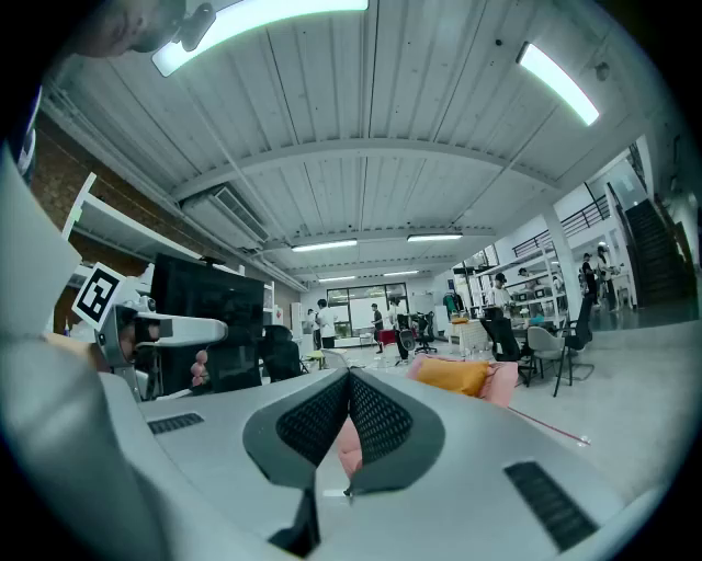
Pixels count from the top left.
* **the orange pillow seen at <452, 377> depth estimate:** 650 mm
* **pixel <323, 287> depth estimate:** 5192 mm
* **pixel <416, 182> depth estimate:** 2046 mm
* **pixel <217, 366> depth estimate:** 1074 mm
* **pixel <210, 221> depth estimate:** 1836 mm
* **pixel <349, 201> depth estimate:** 2384 mm
